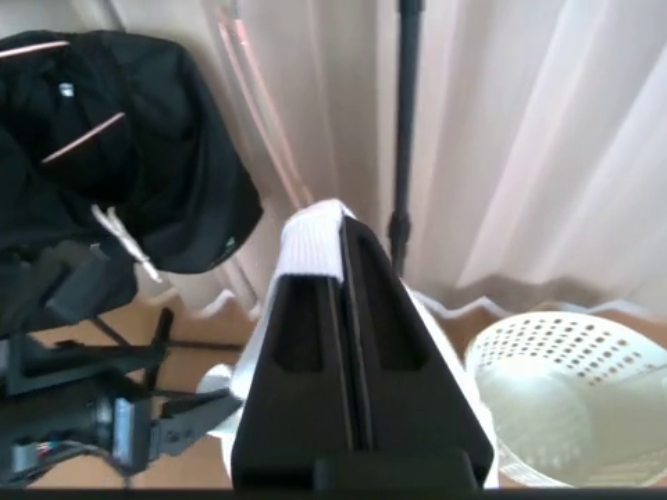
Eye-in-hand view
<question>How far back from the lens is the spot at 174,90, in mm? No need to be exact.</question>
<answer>644</answer>
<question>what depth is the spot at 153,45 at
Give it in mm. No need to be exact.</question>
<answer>600</answer>
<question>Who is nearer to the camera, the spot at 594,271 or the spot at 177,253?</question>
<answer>spot at 177,253</answer>
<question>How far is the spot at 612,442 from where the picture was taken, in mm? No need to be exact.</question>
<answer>1167</answer>
